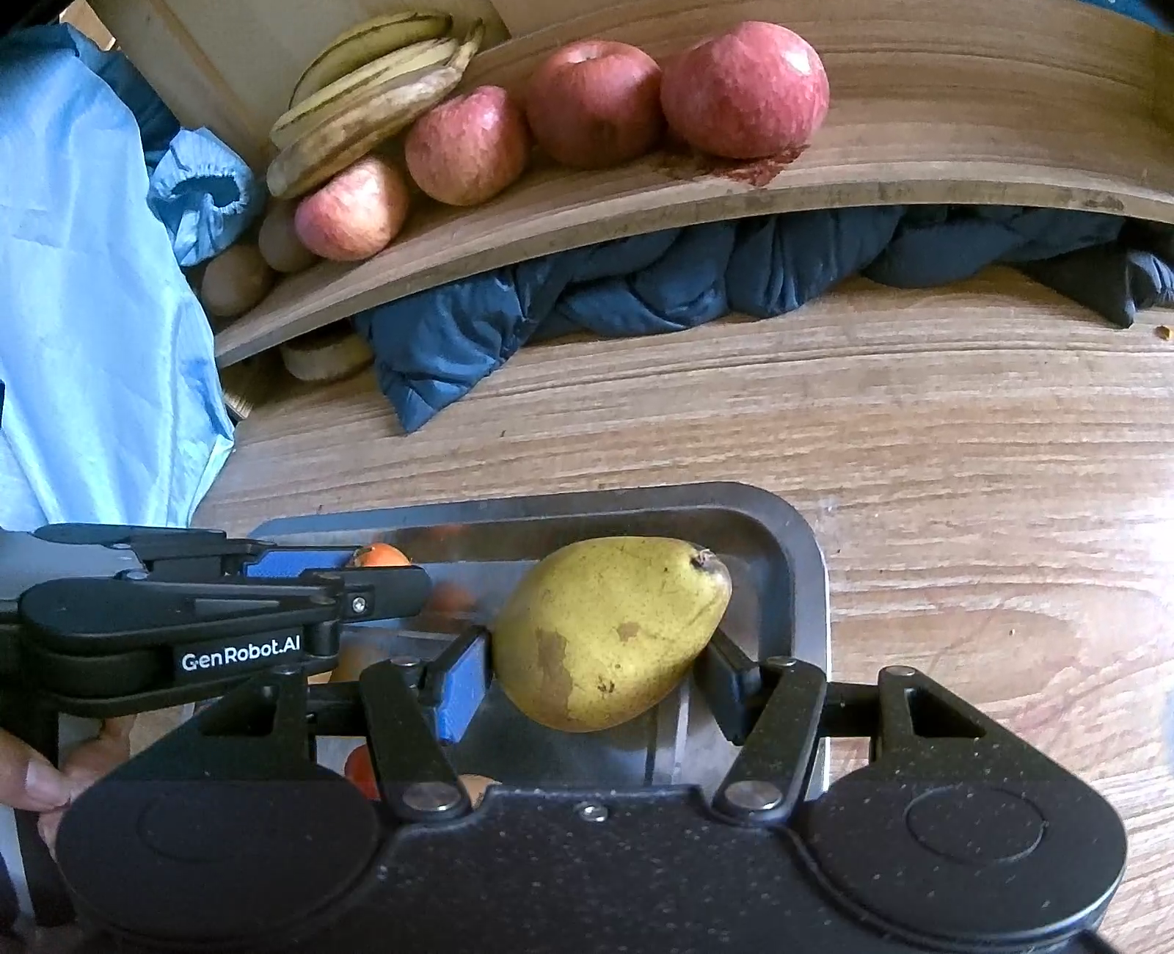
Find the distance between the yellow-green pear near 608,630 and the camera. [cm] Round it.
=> 12 centimetres.
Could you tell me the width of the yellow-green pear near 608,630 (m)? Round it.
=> 0.05 metres.
